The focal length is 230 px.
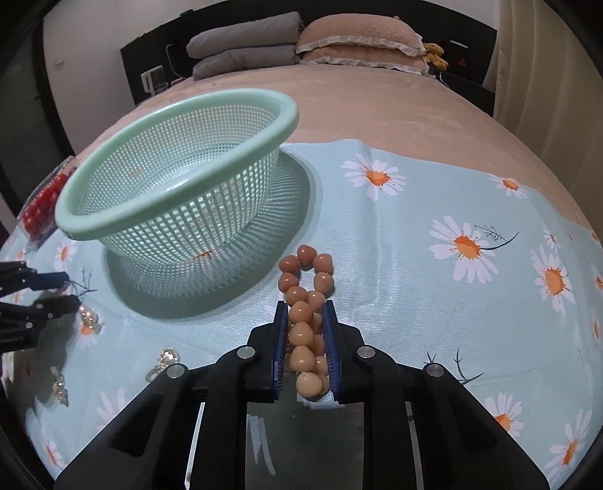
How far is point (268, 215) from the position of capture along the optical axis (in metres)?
0.172

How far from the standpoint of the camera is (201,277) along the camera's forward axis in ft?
0.484

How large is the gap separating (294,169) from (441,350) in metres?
0.184

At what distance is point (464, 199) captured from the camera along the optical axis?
0.170 meters

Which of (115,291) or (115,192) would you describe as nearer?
(115,291)

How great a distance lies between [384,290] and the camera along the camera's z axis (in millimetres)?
130

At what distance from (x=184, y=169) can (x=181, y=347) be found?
0.655 ft

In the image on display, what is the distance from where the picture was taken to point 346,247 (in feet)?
0.492

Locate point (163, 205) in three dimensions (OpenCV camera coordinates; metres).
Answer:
(-0.057, -0.019, 0.083)

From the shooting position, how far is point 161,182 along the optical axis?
0.222 meters

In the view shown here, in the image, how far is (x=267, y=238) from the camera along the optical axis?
161 mm

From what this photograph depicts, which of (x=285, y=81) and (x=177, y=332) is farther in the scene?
(x=285, y=81)

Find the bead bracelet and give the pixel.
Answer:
[304, 320]

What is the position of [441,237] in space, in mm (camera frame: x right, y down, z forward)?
(102, -10, 146)

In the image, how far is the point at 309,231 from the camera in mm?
160

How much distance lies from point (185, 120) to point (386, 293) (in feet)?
0.854

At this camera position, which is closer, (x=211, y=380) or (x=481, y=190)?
(x=211, y=380)

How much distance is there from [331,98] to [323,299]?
16.07 inches
